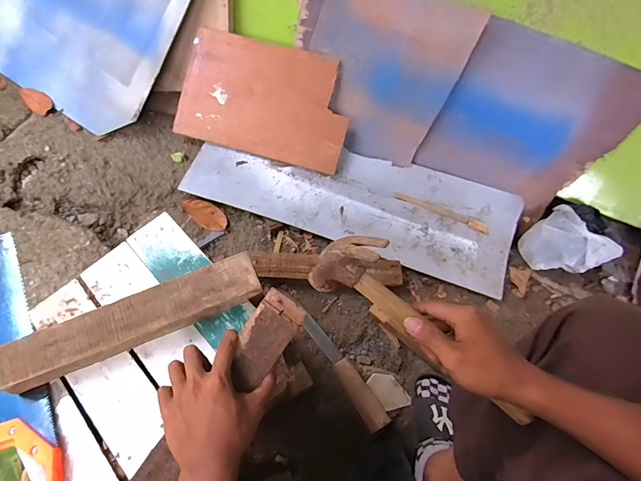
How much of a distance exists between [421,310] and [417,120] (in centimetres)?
77.7

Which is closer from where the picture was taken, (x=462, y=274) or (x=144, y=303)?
(x=144, y=303)

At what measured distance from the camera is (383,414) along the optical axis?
819 millimetres

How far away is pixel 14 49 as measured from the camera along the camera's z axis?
4.194 feet

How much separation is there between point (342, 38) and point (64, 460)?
42.99 inches

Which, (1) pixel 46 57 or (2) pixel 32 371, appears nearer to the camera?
(2) pixel 32 371

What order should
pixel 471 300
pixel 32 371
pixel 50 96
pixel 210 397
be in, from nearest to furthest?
1. pixel 210 397
2. pixel 32 371
3. pixel 471 300
4. pixel 50 96

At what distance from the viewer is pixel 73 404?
492 millimetres

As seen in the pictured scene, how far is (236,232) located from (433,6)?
28.71 inches

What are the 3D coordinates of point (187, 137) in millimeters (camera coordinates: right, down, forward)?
(-403, -307, 1191)

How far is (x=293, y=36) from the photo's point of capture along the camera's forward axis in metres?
1.158

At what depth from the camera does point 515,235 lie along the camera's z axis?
3.767ft

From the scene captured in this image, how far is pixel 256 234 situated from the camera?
1058 mm

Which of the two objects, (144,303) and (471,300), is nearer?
(144,303)

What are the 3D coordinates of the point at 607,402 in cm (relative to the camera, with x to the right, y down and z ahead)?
(25.6, 14.7, 37.6)

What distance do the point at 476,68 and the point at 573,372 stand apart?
83.5 cm

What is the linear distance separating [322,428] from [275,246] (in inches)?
17.73

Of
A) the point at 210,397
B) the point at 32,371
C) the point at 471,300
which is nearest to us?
the point at 210,397

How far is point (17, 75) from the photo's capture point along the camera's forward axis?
50.24 inches

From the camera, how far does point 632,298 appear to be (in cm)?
115.1

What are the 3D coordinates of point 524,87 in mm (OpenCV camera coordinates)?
(502, -379, 1073)

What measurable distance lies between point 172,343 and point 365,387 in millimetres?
461

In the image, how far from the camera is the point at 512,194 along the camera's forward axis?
1.149m
